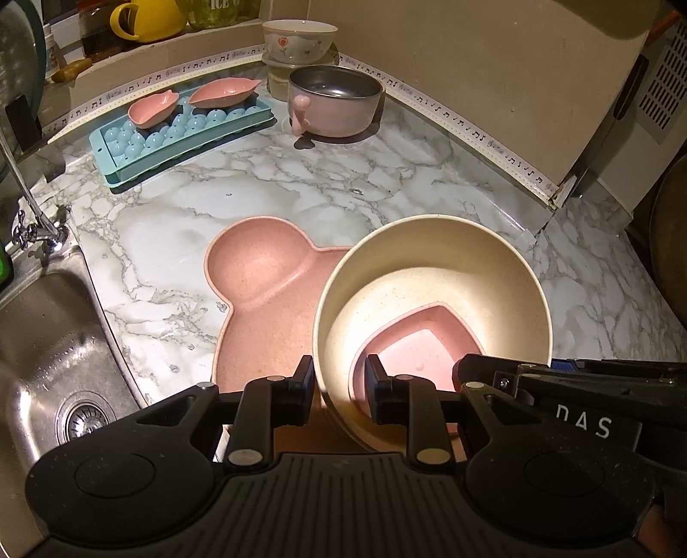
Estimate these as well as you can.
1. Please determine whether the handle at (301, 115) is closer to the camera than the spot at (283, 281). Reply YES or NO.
NO
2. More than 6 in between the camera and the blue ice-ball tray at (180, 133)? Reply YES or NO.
YES
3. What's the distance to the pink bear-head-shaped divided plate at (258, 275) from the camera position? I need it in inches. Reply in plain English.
8.8 in or so.
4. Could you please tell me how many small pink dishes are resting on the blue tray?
Two small pink dishes.
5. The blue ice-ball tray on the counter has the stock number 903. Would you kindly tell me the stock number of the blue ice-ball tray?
The stock number of the blue ice-ball tray is 903.
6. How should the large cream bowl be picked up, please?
Please grip it gently by the rim and keep it level so that the pink dish inside doesn't slide out.
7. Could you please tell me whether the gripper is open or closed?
The gripper is open.
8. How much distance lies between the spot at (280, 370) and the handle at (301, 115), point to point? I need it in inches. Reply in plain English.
Best guess: 11.5 in.
